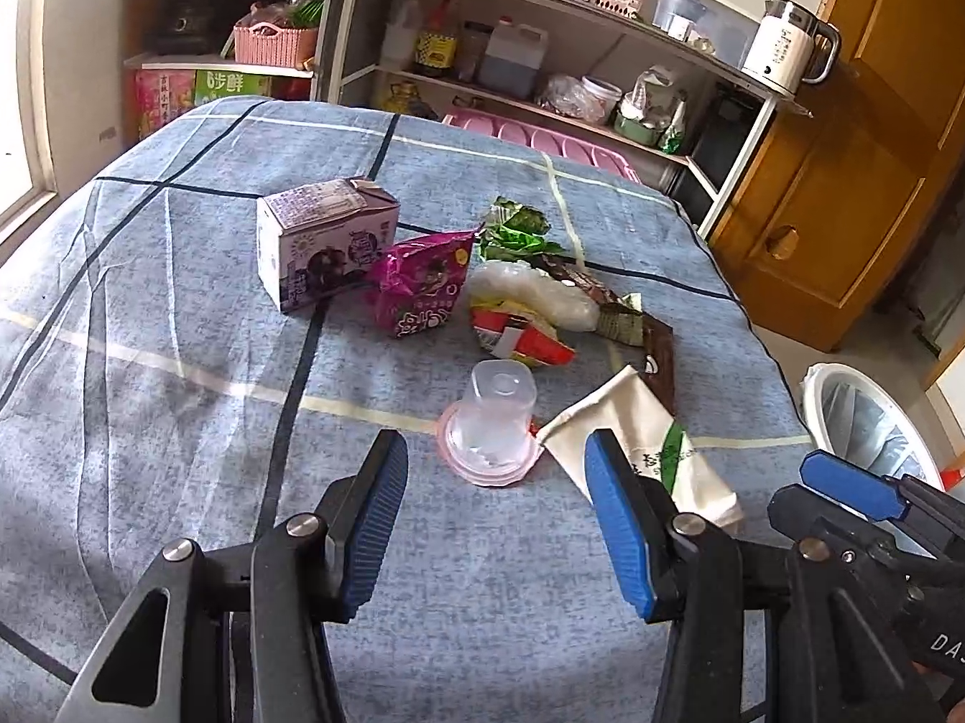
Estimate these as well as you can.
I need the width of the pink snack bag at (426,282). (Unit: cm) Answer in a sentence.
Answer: In reality, the pink snack bag at (426,282) is 5.1 centimetres wide.
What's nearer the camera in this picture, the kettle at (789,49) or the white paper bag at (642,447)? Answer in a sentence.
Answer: Between the kettle at (789,49) and the white paper bag at (642,447), the one closer to the camera is the white paper bag.
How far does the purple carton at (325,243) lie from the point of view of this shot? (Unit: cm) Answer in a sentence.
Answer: Looking through the camera, the purple carton at (325,243) is about 20.7 centimetres away.
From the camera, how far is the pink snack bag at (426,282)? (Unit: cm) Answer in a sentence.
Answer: Seen from the camera, the pink snack bag at (426,282) lies at a depth of 19.9 centimetres.
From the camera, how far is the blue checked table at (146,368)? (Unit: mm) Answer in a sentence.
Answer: The blue checked table at (146,368) sits 159 millimetres from the camera.
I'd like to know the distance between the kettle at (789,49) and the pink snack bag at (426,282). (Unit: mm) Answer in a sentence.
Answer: The pink snack bag at (426,282) lies at a distance from the kettle at (789,49) of about 1035 millimetres.
